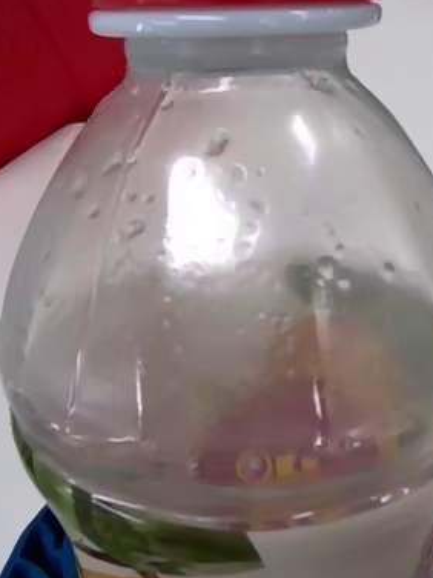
The distance from the camera to the spot at pixel (361, 39) is seven hundred nine millimetres.
The distance from the camera to the spot at pixel (392, 51) is six hundred eighty-one millimetres.
The distance from the camera to the spot at pixel (13, 156) is seven hundred fifty-seven millimetres.
The distance from the camera to the spot at pixel (34, 99) is seven hundred twelve millimetres.
The distance from the camera to the spot at pixel (430, 2) is seven hundred seven millimetres.
The distance from the camera to the spot at pixel (19, 2) is six hundred sixteen millimetres.
From where the picture was taken, the spot at pixel (40, 159) is about seven hundred fifty-two millimetres away.
